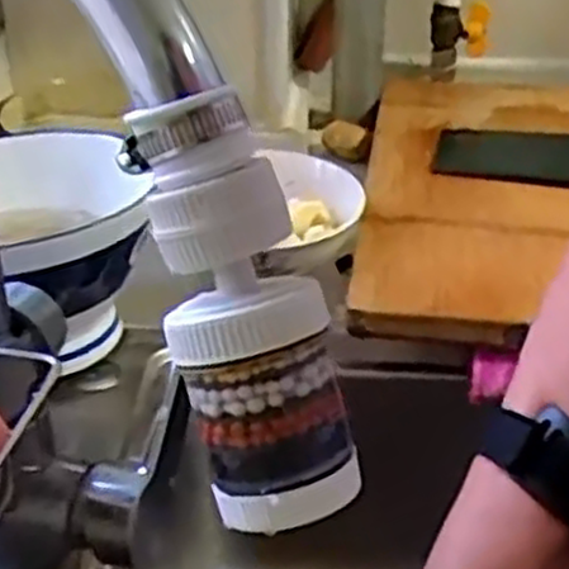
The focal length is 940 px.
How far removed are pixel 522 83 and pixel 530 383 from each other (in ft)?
2.02

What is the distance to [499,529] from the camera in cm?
39.9

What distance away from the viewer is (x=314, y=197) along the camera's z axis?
67.5 centimetres

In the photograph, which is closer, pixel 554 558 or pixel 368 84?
pixel 554 558

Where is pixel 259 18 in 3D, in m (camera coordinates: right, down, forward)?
(-0.023, -0.241, 0.848)

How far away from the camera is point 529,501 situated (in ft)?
1.31

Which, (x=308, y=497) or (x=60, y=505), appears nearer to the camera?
(x=308, y=497)

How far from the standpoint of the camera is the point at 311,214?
0.66 meters

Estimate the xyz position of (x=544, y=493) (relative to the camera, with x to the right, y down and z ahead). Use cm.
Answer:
(10.9, 8.8, 39.4)

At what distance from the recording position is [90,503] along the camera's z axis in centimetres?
40.9

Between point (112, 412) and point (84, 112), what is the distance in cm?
35.2

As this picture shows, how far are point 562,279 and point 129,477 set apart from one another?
21.2 cm

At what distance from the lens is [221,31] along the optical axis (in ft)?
2.69

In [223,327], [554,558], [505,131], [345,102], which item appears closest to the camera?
[223,327]

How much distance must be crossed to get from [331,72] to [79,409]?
532mm

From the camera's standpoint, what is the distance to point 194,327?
226mm

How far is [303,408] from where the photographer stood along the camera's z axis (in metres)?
0.23

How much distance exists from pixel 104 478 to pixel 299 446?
0.21 meters

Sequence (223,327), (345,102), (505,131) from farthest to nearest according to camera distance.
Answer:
(345,102), (505,131), (223,327)

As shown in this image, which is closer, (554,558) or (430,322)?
(554,558)

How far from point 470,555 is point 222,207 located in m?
0.24

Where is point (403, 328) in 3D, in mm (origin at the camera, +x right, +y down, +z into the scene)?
(72, 27, 570)

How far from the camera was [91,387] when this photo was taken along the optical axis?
57.7cm
